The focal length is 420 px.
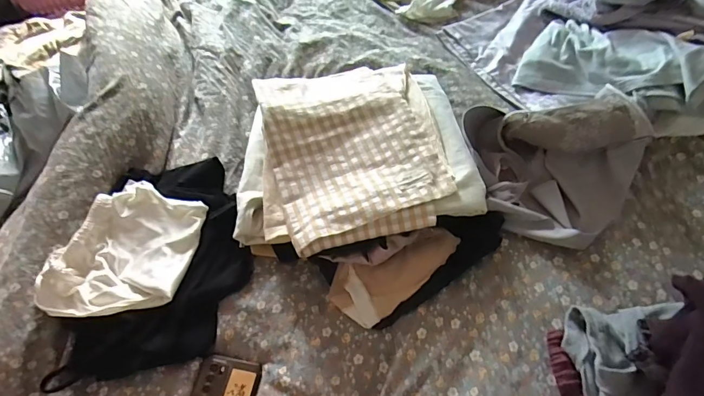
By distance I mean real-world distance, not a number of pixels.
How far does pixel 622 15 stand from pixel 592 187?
1.139 ft

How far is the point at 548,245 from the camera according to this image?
572 millimetres

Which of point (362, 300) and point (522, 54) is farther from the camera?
point (522, 54)

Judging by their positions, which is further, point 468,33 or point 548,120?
point 468,33

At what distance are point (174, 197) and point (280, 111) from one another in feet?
0.672

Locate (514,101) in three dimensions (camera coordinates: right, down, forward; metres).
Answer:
(0.286, -0.170, 0.734)

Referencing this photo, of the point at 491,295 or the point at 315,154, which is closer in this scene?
the point at 491,295

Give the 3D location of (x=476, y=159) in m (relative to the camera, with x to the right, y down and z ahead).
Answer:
(0.179, -0.055, 0.596)

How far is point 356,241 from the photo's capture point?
543mm

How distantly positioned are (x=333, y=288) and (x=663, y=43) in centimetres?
64.6

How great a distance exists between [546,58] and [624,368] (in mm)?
528

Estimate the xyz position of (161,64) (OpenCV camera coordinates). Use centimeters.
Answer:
(-37.1, -26.1, 81.2)

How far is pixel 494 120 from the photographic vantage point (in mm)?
616

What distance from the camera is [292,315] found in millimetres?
547

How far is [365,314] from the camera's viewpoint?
0.536m

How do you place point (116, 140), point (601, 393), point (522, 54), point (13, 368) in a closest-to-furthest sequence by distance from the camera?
point (601, 393), point (13, 368), point (116, 140), point (522, 54)

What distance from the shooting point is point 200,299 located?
21.64 inches

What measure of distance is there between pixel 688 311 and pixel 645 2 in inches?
20.96

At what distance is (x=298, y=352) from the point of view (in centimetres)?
52.2

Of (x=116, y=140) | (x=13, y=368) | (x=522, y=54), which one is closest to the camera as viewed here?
(x=13, y=368)

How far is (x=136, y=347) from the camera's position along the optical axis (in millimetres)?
517

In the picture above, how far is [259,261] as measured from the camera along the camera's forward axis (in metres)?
0.605

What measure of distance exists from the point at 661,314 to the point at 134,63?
0.875m
